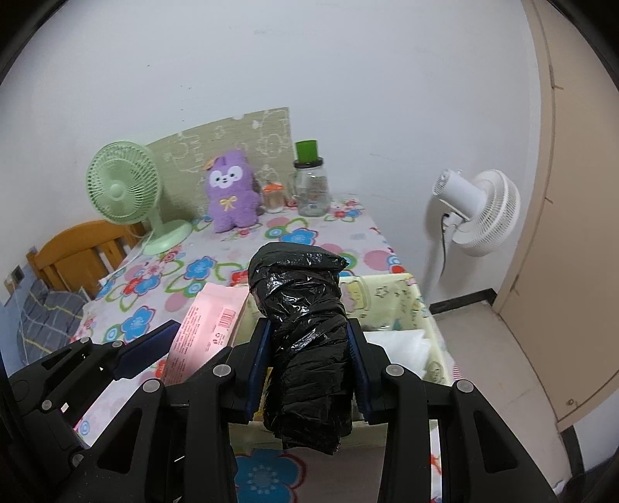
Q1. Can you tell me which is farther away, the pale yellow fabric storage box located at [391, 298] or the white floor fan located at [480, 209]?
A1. The white floor fan is more distant.

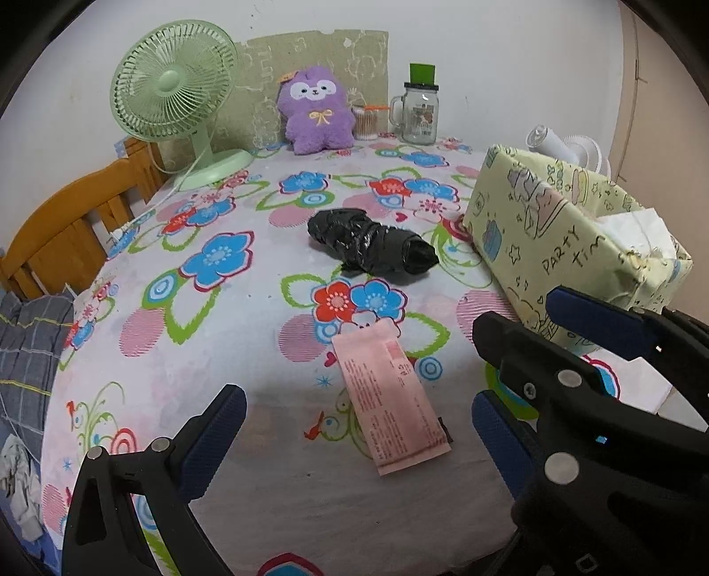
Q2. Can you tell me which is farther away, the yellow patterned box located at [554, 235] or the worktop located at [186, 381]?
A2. The worktop is more distant.

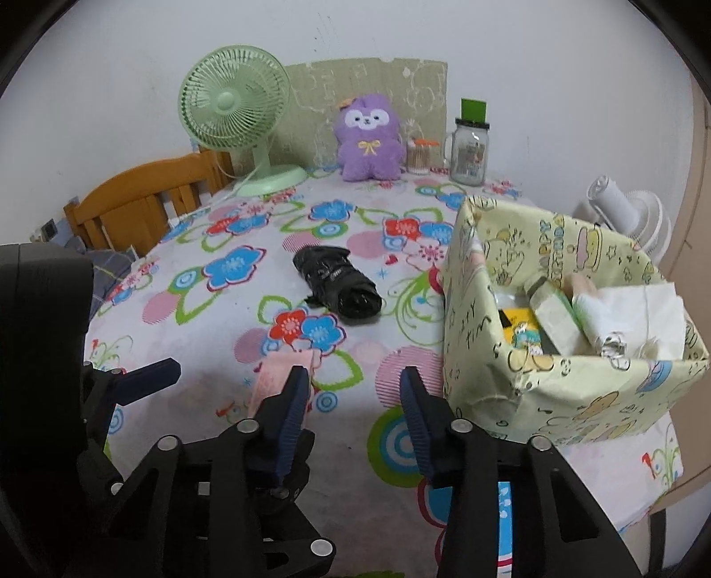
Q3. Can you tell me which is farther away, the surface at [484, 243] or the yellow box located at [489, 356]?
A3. The surface at [484, 243] is more distant.

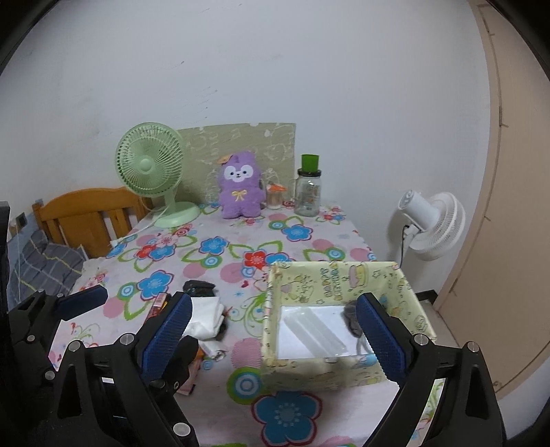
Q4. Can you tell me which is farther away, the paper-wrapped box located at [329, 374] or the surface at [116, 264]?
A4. The surface at [116, 264] is more distant.

